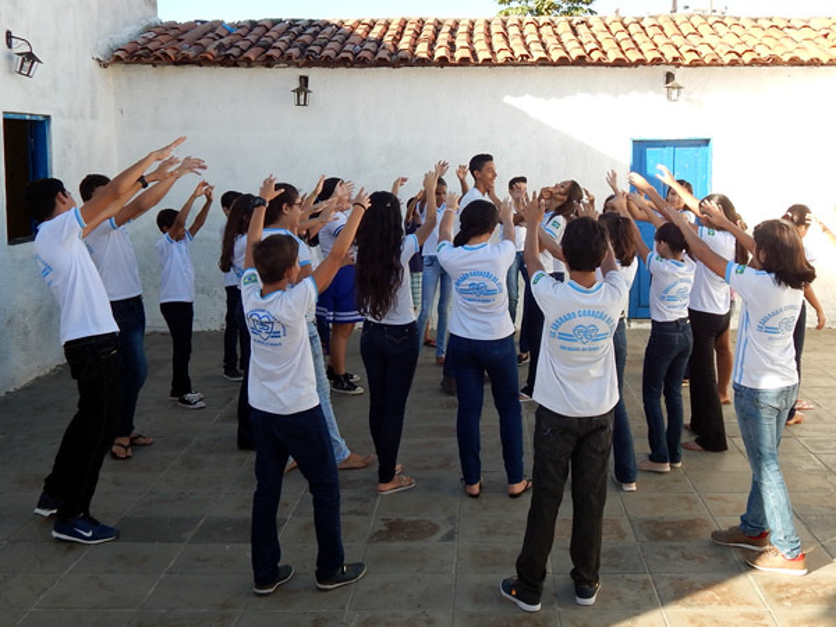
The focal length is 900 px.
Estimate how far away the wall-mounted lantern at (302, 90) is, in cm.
1075.0
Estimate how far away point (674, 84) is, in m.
10.508
